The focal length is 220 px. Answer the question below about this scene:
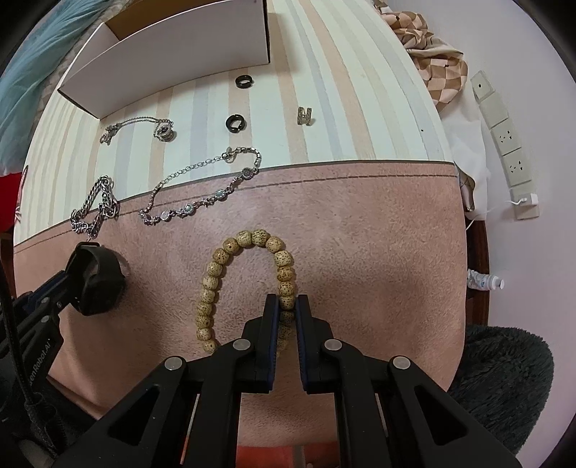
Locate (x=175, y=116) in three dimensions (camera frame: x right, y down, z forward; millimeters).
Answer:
(-88, -101, 138)

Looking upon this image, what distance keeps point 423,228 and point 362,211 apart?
0.05 metres

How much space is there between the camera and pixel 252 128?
0.14 meters

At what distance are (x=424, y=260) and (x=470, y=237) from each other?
661 millimetres

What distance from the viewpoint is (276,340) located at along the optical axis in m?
0.09

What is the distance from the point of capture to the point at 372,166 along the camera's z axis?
0.443 ft

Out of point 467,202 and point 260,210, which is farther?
point 467,202

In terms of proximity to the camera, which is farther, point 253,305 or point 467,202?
point 467,202

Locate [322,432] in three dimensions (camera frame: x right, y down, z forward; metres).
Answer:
(0.028, 0.146, 0.126)

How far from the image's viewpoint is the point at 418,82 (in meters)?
0.14

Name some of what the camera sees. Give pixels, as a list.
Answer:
- bead bracelet (248, 266)

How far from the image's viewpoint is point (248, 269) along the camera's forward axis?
132mm

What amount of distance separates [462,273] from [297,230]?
133mm

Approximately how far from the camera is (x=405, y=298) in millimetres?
131

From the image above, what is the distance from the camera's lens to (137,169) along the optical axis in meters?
0.14

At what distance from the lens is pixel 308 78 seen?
13.9cm

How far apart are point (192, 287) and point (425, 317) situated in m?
0.16
